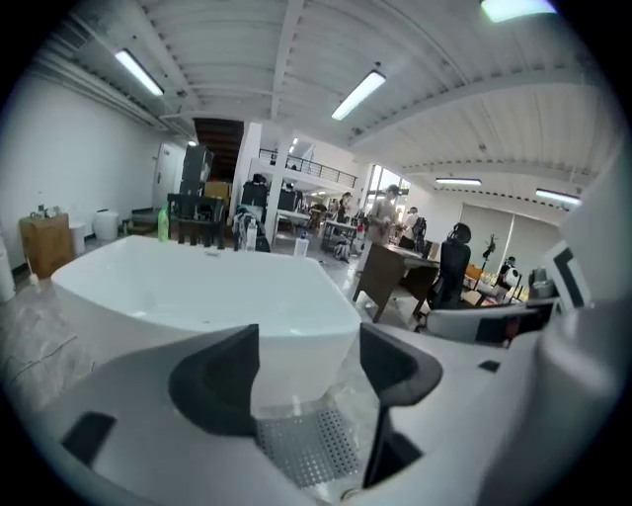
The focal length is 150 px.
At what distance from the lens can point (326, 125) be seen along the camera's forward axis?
8.312ft

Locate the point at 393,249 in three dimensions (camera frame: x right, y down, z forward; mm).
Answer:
(787, -30, 1380)

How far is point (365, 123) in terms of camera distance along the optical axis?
2171 mm

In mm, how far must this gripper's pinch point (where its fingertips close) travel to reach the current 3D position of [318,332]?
369

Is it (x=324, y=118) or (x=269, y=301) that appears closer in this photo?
(x=269, y=301)

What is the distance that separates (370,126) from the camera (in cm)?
222.0

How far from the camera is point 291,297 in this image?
931mm

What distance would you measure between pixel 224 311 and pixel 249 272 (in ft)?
1.025

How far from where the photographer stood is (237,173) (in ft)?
8.935

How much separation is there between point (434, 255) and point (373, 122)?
2.496 meters

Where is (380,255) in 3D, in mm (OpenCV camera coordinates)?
(670, 30, 1431)

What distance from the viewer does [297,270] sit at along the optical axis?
3.154 ft

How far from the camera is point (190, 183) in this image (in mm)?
2359

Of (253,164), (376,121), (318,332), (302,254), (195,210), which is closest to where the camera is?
(318,332)

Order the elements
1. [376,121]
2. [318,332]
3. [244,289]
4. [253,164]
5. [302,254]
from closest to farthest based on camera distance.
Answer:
1. [318,332]
2. [244,289]
3. [302,254]
4. [376,121]
5. [253,164]

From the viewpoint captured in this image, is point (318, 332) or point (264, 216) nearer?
point (318, 332)

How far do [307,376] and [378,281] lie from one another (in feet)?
3.780

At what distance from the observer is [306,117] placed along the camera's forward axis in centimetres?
233.7

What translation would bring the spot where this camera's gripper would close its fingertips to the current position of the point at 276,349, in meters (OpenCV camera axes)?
(-0.124, 0.246, 0.295)

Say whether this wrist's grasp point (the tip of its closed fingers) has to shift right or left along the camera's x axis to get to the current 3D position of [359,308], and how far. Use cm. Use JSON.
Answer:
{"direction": "right", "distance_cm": 50.8}

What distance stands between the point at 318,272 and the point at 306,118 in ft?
10.401

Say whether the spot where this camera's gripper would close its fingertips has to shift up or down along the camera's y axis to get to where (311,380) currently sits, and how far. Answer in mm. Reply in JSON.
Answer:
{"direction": "down", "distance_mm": 510}

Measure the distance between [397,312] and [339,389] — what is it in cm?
130.6

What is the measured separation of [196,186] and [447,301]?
4.284 metres

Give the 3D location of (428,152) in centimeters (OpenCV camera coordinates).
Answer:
(245.3, -216.1, 238.7)

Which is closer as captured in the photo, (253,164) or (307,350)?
(307,350)

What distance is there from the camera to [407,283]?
180.6cm
